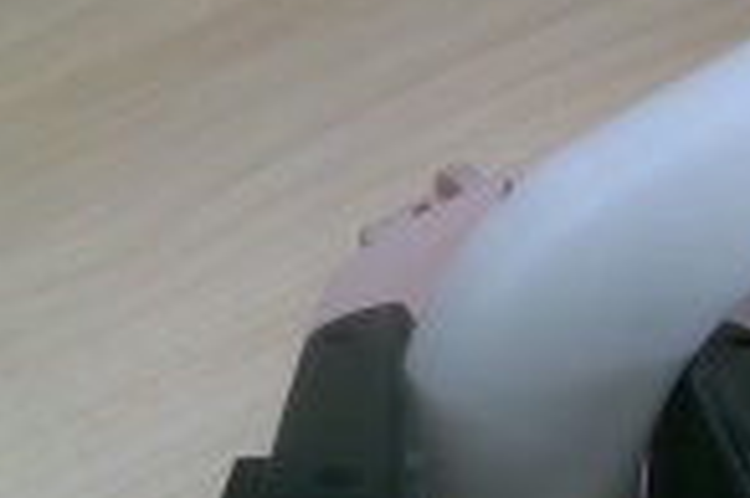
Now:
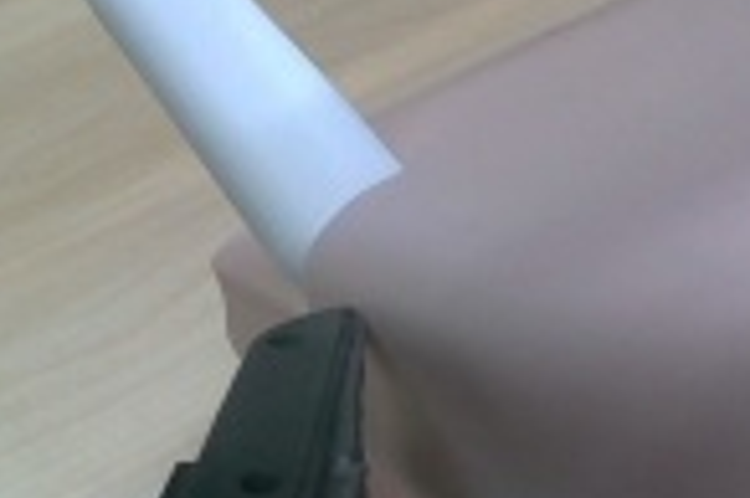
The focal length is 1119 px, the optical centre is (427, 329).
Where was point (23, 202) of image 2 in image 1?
[10, 102]
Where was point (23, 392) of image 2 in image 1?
[8, 317]
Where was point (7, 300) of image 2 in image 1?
out of view
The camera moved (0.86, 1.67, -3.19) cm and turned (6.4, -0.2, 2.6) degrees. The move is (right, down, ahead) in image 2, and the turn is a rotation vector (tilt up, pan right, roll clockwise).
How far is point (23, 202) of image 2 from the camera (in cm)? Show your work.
Match in image 1: (10, 102)
Lens distortion: small
Without the rotation = (10, 102) rotated by (-6.4, 0.2, -2.6) degrees = (14, 249)
Shift in y = 249 - 202 = 47 px
Pixels from centre = 249 - 329 = -80 px
Depth = (focal length × move down - pixels from centre × move ahead) / shift = (1119 × 1.67 - (-80) × (-3.19)) / 47 = (1868.73 - 255.2) / 47 = 1613.53 / 47 = 34.3 cm
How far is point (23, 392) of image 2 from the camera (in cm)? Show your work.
Match in image 1: (8, 317)
Lens distortion: small
Without the rotation = (8, 317) rotated by (-6.4, 0.2, -2.6) degrees = (13, 461)
Shift in y = 461 - 392 = 69 px
Pixels from centre = 461 - 329 = 132 px
Depth = (focal length × move down - pixels from centre × move ahead) / shift = (1119 × 1.67 - 132 × (-3.19)) / 69 = (1868.73 - (-421.08)) / 69 = 2289.81 / 69 = 33.2 cm
